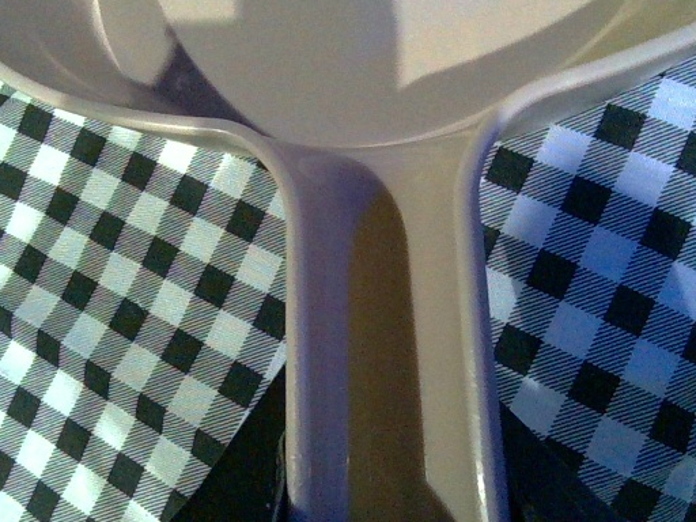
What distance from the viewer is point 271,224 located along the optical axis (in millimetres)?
152

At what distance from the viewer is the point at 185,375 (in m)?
0.15

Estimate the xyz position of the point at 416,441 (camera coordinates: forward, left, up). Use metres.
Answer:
(0.082, -0.010, -0.027)

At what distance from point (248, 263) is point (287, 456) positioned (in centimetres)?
8.6

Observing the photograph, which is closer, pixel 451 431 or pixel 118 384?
pixel 451 431

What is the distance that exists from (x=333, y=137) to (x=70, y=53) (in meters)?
0.08

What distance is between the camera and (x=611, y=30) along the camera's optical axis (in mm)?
139

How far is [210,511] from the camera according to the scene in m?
0.06

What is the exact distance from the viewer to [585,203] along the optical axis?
5.44 inches

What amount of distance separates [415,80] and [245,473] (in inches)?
4.46

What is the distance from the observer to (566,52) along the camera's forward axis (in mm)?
142

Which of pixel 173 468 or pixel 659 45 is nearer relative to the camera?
pixel 659 45

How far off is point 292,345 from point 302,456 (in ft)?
0.05

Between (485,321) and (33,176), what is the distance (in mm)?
156

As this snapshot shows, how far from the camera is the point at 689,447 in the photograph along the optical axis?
0.13 metres

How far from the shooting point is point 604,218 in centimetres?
13.7

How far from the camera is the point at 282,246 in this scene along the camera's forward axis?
0.15 metres

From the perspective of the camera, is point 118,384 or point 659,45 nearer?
point 659,45

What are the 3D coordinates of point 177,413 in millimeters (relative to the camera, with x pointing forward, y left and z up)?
(150, 48, -43)

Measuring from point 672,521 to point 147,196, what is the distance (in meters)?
0.16

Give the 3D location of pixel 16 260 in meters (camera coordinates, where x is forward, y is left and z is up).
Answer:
(0.166, 0.105, 0.000)
